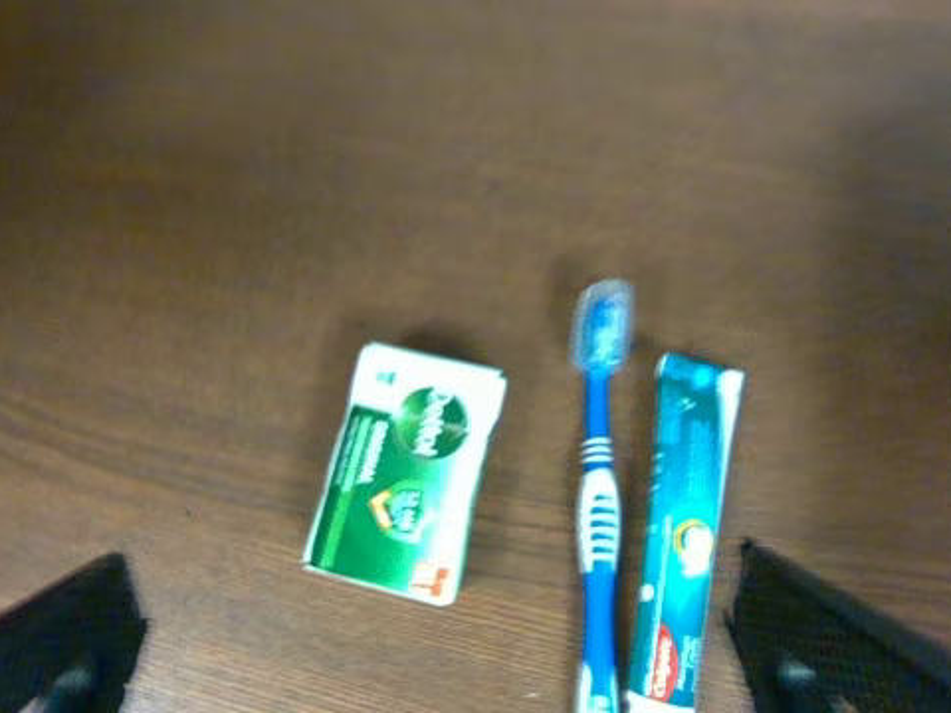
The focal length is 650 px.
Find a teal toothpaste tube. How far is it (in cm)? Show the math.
Position in the image: (698, 385)
Opposite edges: (648, 532), (715, 539)
Apparent size = sqrt((715 - 648)^2 + (539 - 532)^2) = 67 px
Physical size: about 2.4 cm
Depth = focal length * physical size / apparent size = 650 * 2.4 / 67 = 23.3 cm
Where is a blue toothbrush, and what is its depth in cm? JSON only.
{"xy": [605, 309], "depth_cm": 25.6}
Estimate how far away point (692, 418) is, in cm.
24.3
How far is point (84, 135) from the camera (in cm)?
32.7
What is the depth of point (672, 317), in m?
0.269
